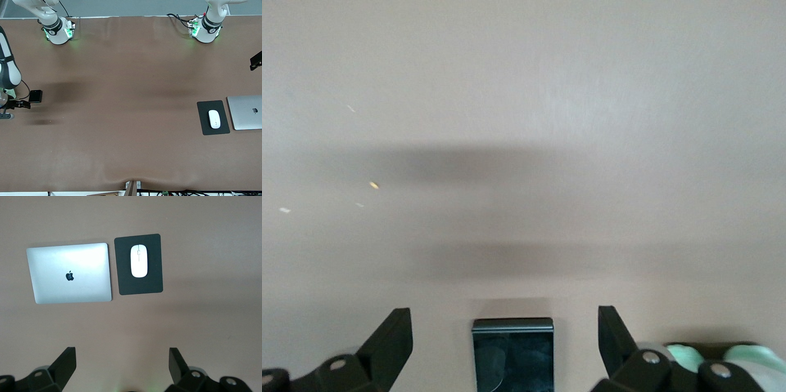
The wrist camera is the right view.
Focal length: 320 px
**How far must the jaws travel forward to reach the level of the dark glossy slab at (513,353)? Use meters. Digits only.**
0.102

